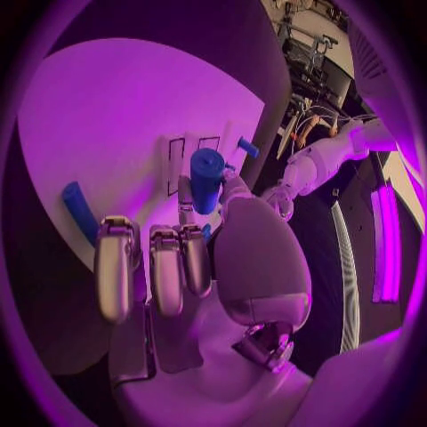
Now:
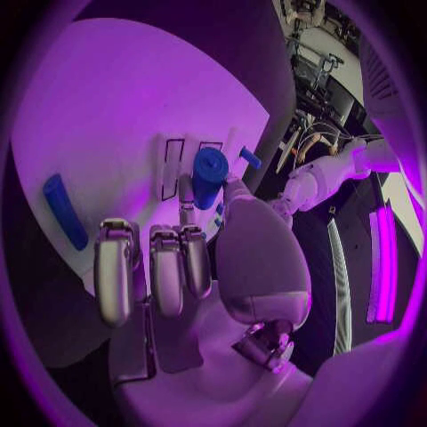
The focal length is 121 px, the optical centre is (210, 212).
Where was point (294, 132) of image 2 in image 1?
[292, 116]
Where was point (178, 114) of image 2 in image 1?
[177, 116]
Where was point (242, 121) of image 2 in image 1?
[237, 113]
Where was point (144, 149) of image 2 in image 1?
[149, 151]
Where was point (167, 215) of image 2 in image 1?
[173, 209]
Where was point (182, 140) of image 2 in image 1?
[183, 139]
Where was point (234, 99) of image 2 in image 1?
[228, 94]
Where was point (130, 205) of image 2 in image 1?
[139, 203]
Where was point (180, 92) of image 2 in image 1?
[177, 95]
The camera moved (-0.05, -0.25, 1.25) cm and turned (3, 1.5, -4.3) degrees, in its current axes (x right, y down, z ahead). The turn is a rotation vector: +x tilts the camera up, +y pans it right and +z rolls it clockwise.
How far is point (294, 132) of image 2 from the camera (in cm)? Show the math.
In image 1: (292, 116)
Lens distortion: too large to triangulate
Depth ≈ 122.0 cm
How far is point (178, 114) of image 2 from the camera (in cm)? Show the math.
In image 1: (177, 116)
Lens distortion: too large to triangulate
Depth ≈ 9.2 cm
